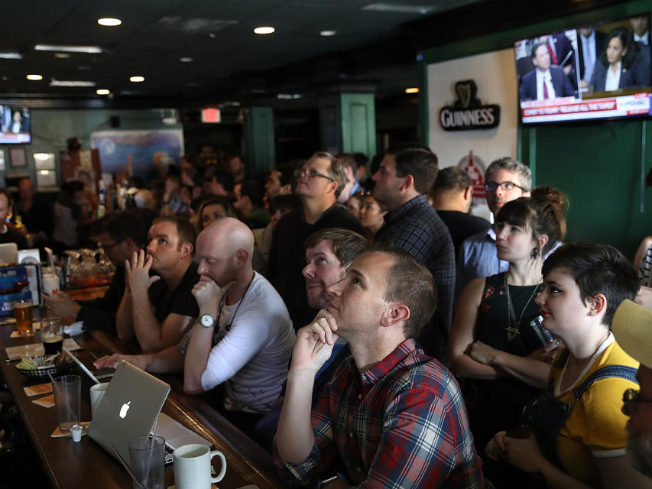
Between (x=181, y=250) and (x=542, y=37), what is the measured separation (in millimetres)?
3596

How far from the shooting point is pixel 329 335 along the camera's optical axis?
1.67 m

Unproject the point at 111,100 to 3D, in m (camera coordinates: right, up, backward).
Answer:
(-4.68, 3.14, -13.63)

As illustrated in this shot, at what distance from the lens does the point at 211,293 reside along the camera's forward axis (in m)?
2.54

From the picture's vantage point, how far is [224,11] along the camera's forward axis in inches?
224

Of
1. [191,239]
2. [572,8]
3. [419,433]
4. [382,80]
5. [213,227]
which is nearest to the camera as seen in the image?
[419,433]

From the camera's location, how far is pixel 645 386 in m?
1.09

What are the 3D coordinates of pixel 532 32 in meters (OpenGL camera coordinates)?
(1.82, 1.87, -5.55)

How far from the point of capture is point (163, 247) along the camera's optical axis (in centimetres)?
322

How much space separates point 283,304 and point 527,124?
3.72 meters

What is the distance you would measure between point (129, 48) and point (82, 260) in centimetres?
358

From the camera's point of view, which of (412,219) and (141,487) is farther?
(412,219)

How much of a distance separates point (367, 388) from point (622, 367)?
0.67 m

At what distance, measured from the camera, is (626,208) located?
4931 millimetres

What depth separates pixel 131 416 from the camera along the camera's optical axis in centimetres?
174

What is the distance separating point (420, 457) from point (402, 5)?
5.16 meters

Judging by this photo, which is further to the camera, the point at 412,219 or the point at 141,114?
the point at 141,114

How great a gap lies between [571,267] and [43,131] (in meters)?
13.7

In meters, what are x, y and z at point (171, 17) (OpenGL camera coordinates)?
(-1.45, 2.13, -5.86)

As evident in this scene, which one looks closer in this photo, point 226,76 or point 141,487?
point 141,487

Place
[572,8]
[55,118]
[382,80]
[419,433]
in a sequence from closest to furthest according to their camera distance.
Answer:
[419,433]
[572,8]
[382,80]
[55,118]

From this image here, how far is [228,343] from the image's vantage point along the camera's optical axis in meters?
2.45

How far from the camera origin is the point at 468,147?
6.37 metres
